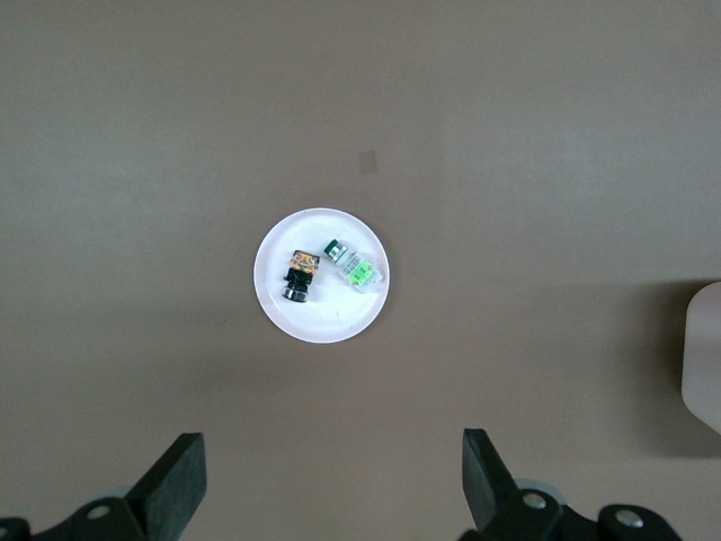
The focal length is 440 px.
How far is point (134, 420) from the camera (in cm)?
64.4
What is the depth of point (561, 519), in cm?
9.9
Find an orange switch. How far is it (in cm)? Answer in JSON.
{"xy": [297, 275], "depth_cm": 58.3}
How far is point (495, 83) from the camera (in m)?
0.58
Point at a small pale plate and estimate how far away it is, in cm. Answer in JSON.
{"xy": [328, 326], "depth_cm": 61.8}
